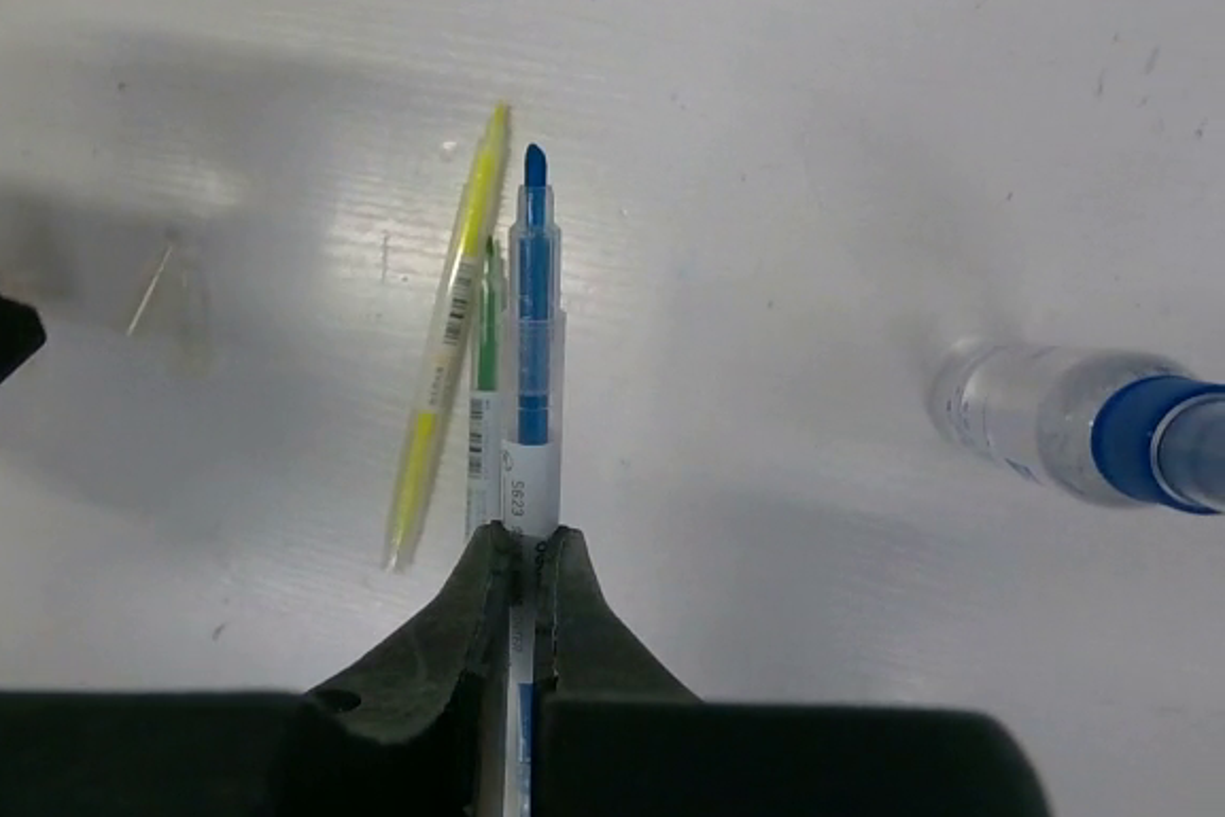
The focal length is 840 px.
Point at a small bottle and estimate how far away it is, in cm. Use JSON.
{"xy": [1054, 419], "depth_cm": 16.3}
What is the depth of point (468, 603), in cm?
10.5
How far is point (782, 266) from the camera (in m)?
0.241
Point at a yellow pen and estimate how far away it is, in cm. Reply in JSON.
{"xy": [444, 351], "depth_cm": 25.8}
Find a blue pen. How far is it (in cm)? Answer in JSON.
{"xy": [529, 344], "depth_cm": 13.1}
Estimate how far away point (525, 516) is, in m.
0.139
